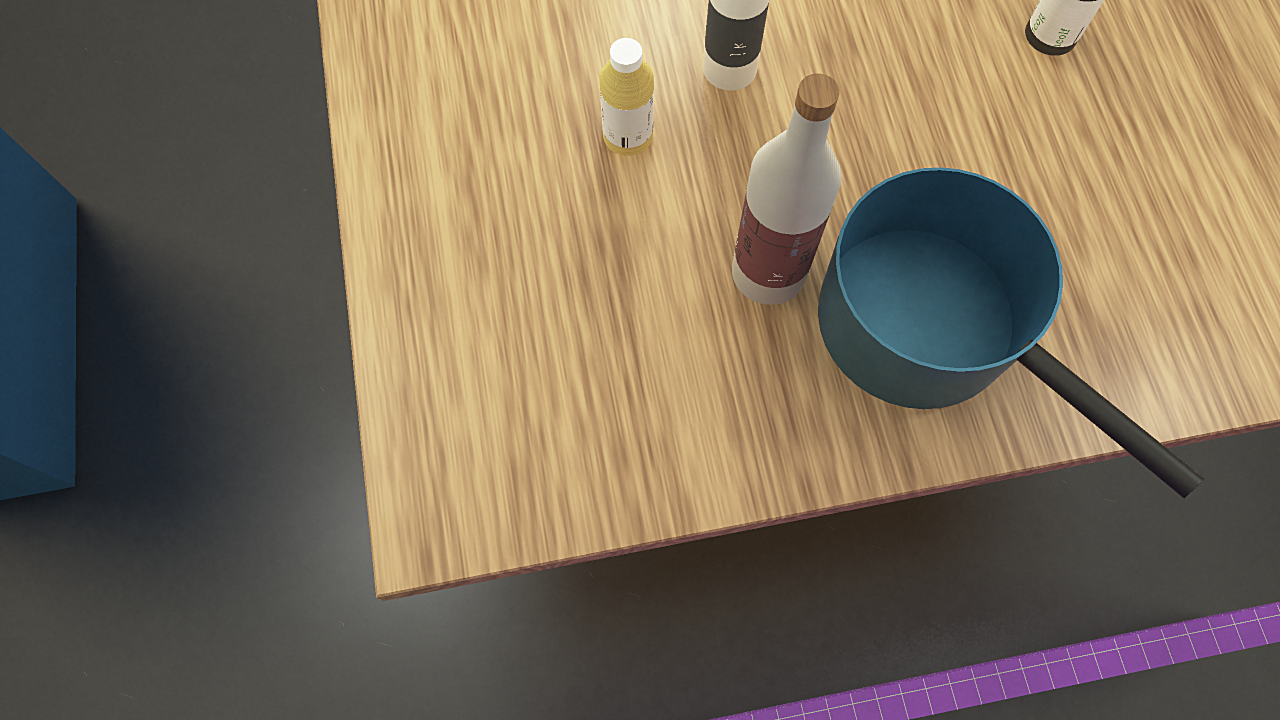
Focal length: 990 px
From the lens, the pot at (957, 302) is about 98.8 cm away.
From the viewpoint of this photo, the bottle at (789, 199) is 80.8 cm away.
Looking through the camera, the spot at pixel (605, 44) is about 110.2 cm away.
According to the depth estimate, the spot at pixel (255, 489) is 156.5 cm from the camera.
